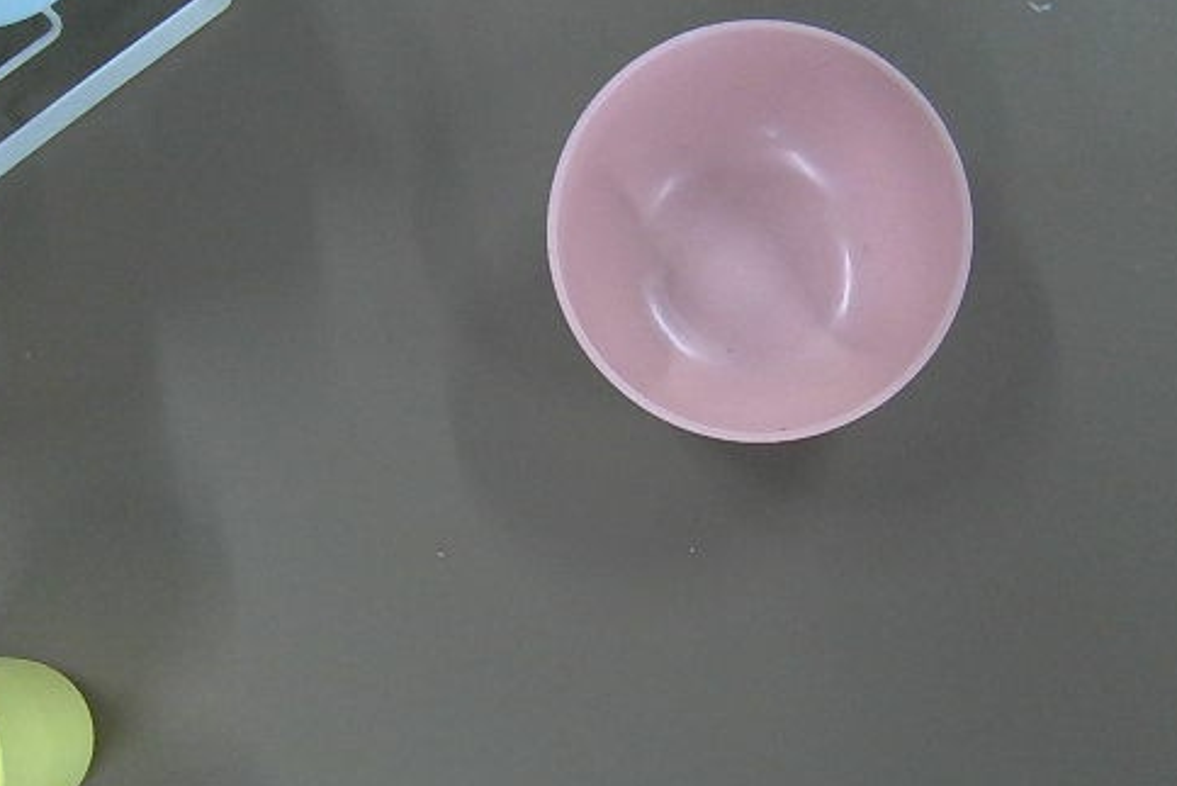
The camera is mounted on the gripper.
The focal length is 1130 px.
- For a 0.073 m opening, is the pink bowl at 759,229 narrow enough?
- No
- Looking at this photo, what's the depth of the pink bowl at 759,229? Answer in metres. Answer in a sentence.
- That's 0.410 m.
